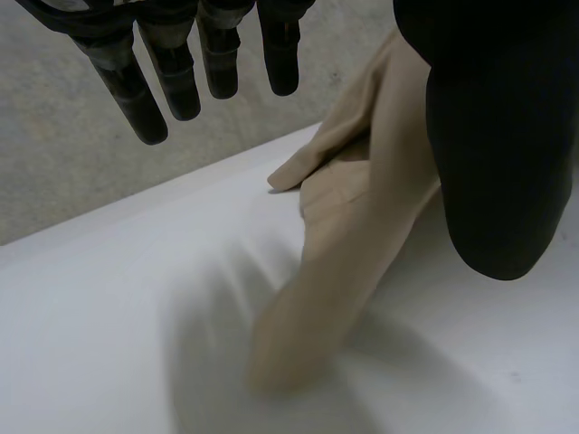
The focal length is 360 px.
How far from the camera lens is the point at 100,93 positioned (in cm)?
54.6

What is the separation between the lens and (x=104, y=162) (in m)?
0.59

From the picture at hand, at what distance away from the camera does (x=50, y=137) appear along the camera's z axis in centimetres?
54.1

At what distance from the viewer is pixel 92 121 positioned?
0.56m

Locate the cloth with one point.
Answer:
(353, 245)

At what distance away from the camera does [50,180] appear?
565mm
